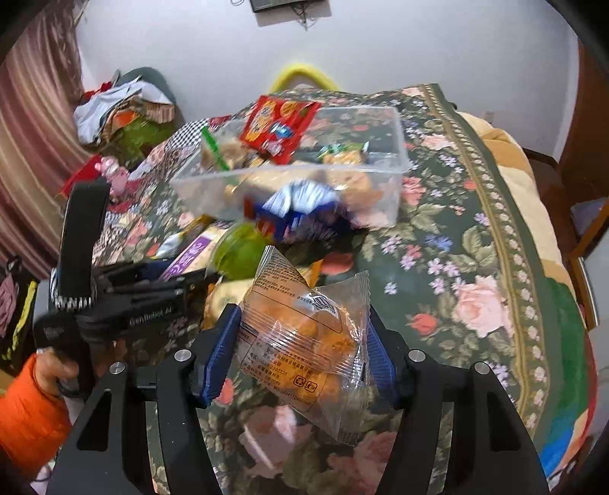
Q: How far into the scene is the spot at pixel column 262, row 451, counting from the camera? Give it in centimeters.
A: 10.0 cm
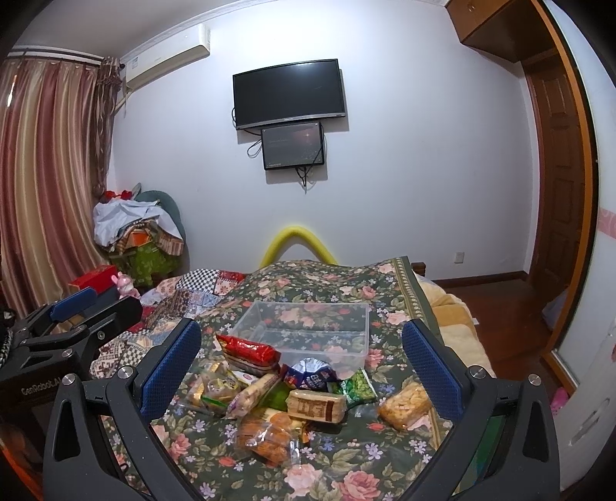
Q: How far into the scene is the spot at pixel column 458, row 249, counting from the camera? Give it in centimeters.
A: 155.4 cm
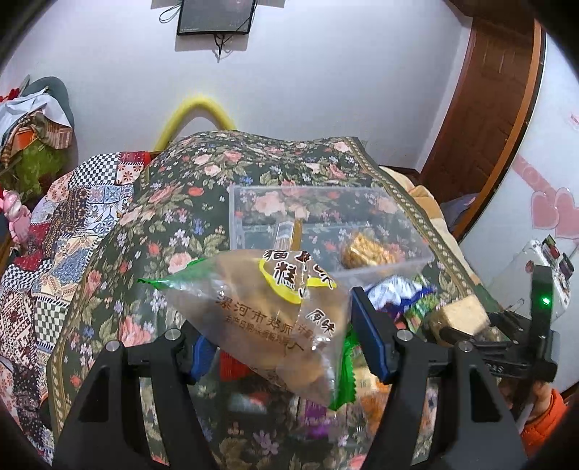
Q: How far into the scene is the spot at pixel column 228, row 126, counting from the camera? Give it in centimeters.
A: 125.4 cm
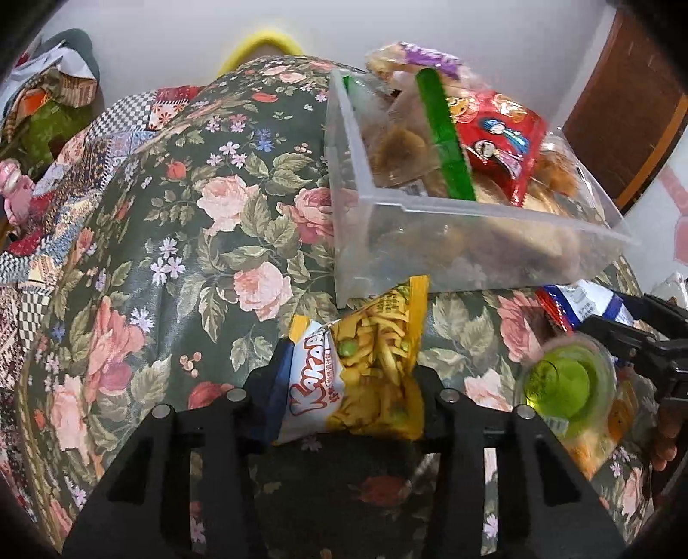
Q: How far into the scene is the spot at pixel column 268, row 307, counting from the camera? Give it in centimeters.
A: 13.9 cm
